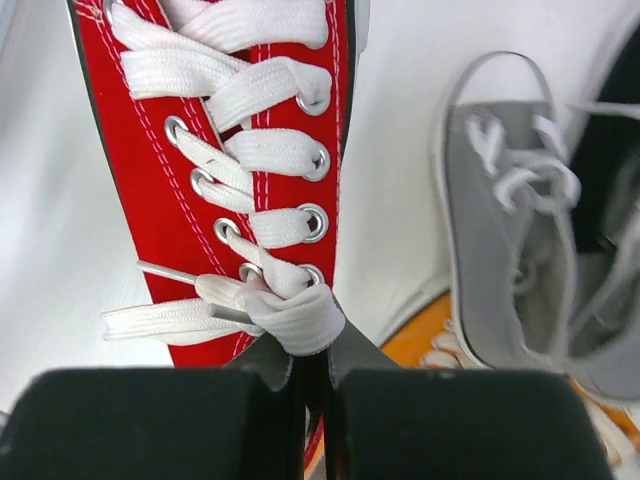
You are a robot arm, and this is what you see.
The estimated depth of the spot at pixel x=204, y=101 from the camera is 11 centimeters.
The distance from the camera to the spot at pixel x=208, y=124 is 11 centimeters.
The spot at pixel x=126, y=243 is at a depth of 37 centimeters.
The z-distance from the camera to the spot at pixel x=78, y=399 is 3 centimeters.
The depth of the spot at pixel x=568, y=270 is 23 centimeters.
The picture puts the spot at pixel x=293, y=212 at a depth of 10 centimeters.
